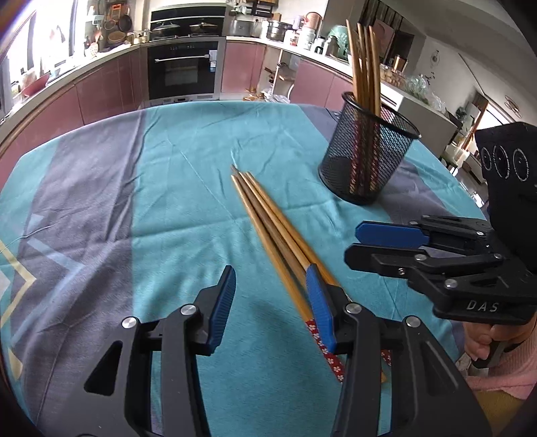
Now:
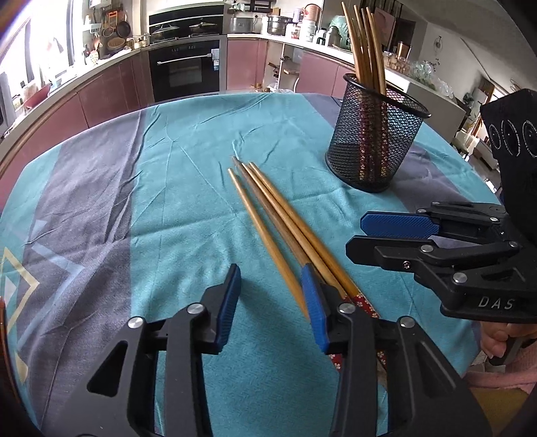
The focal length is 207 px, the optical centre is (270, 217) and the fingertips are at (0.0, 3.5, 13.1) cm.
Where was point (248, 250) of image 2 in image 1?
[246, 254]
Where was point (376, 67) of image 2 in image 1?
[373, 88]
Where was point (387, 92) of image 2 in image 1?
[381, 113]
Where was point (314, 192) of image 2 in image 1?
[307, 203]
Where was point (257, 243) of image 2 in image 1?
[254, 249]
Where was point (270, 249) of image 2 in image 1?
[267, 254]
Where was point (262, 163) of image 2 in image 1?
[259, 172]
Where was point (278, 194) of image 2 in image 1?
[272, 204]
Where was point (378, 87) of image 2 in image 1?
[373, 108]
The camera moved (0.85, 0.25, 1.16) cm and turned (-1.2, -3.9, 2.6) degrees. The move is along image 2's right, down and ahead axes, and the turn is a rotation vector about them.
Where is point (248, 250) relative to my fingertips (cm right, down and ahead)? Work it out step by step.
Match in image 1: (246, 254)
Lens distortion: small
Without the rotation = (246, 254) rotated by (1.2, 3.9, -2.6) degrees = (262, 250)
Shift in x = 262 − 248 = 14 px
Pixels from centre = 262 − 270 = -8 px
Depth = (focal length × move right − pixels from centre × move ahead) ÷ shift = (207 × 0.85 − (-8) × 1.16) ÷ 14 = (175.95 − (-9.28)) ÷ 14 = 185.23 ÷ 14 = 13.2 cm
Right of the camera = (x − centre x) × depth ÷ focal length = (248 − 270) × 13.2 ÷ 207 = -1.4 cm
Down from the camera = (y − centre y) × depth ÷ focal length = (250 − 217) × 13.2 ÷ 207 = 2.1 cm
From the fingertips = (right, down, depth) − fingertips = (-1.4, 2.1, 13.2) − (0.0, 3.5, 13.1) = (-1.4, -1.4, 0.1) cm
If I closed now, would that point be between the fingertips? maybe
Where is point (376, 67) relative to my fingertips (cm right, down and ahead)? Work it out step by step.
Match in image 1: (373, 88)
Lens distortion: too large to triangulate
Depth by eye ≈ 14.9 cm
Right of the camera ≈ 10.9 cm
Down from the camera ≈ -15.3 cm
From the fingertips = (right, down, depth) − fingertips = (10.9, -15.3, 14.9) − (0.0, 3.5, 13.1) = (10.9, -18.8, 1.8) cm
If I closed now, would that point be between the fingertips? no
